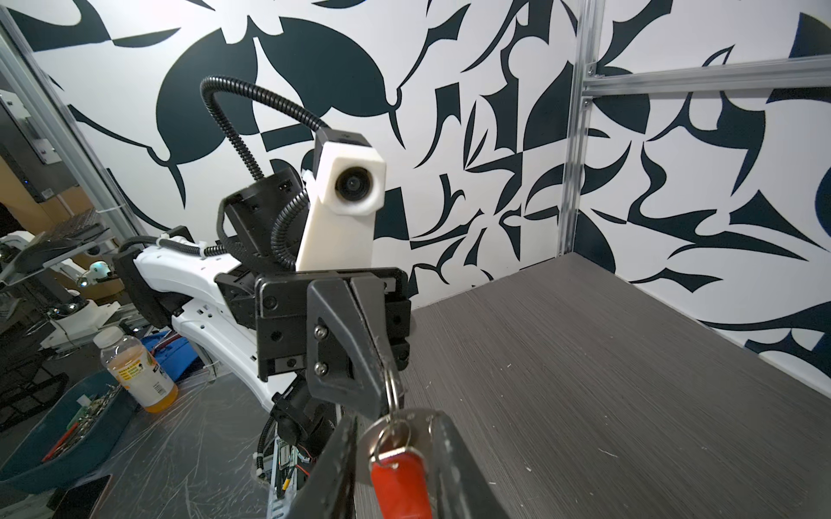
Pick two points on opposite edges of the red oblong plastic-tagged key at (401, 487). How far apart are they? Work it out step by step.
Physical span ~ 1.7 cm
Edge pixels: (375, 492), (426, 484)
Span in pixels = sqrt((426 - 375)**2 + (492 - 484)**2) = 52 px
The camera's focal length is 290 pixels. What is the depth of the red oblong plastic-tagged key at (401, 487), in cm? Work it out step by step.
Depth = focal length * physical span / span in pixels = 290 * 1.7 / 52 = 9.5 cm
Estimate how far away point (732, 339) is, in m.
0.549
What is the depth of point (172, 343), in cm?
81.1
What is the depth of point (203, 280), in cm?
35.5
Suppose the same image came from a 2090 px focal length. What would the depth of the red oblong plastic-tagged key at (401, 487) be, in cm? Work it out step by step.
Depth = focal length * physical span / span in pixels = 2090 * 1.7 / 52 = 68.3 cm
